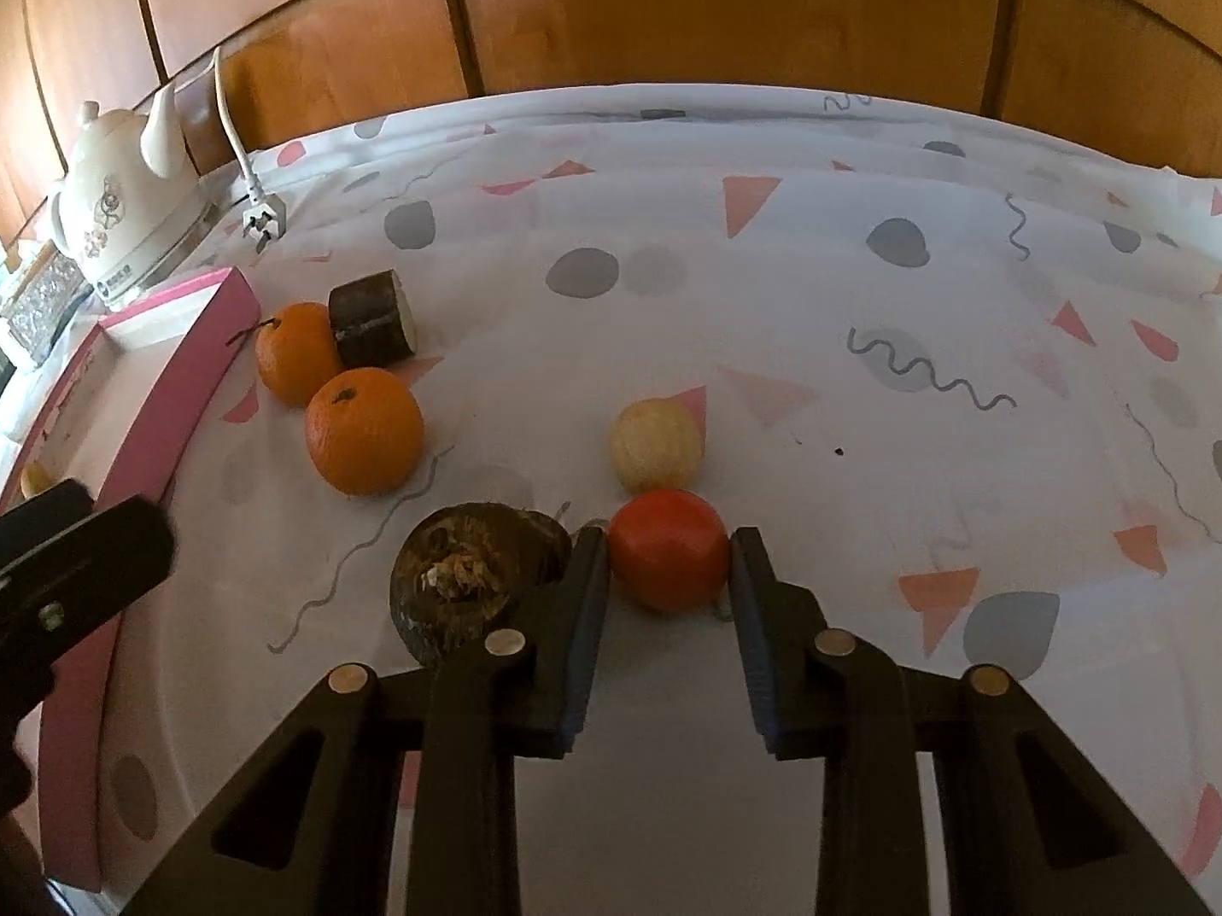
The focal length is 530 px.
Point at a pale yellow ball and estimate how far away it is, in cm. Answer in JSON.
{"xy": [656, 447], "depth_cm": 13.8}
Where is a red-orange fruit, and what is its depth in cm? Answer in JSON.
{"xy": [671, 547], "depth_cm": 11.1}
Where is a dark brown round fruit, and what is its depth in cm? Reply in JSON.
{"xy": [466, 575], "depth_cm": 10.4}
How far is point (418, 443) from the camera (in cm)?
14.7
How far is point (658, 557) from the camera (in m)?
0.111
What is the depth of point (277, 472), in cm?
14.9
